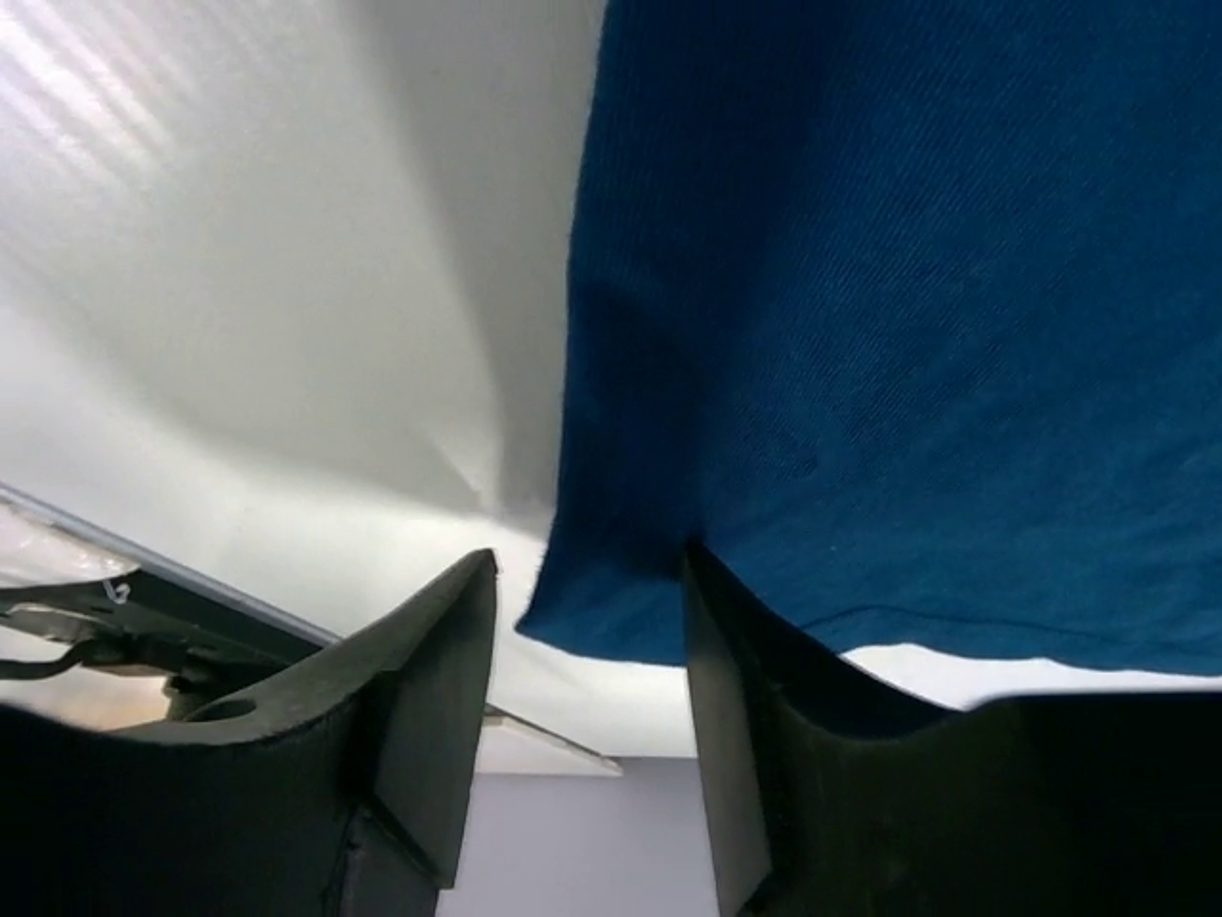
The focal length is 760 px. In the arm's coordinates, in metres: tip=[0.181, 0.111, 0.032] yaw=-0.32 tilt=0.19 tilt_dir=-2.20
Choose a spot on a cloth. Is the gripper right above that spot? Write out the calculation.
Cloth: at (898, 253)
Going straight down, the gripper lands at: (588, 561)
Gap right in the image ≈ 0.038 m
Gap up in the image ≈ 0.077 m
Image right, in the arm's axes = (cos(yaw), sin(yaw)) = (cos(-0.32), sin(-0.32)) = (0.949, -0.315)
Image up, in the arm's axes = (-sin(yaw), cos(yaw)) = (0.315, 0.949)
Move = gap right × image right + gap up × image up = 0.038 × (0.949, -0.315) + 0.077 × (0.315, 0.949) = (0.060, 0.061) m
Goal = tip + move = (0.181, 0.111) + (0.060, 0.061) = (0.241, 0.172) m
Length of the move = √(0.060² + 0.061²) = 0.086 m
Lined up (within 0.02 m)? 0.086 ≥ 0.02, so no
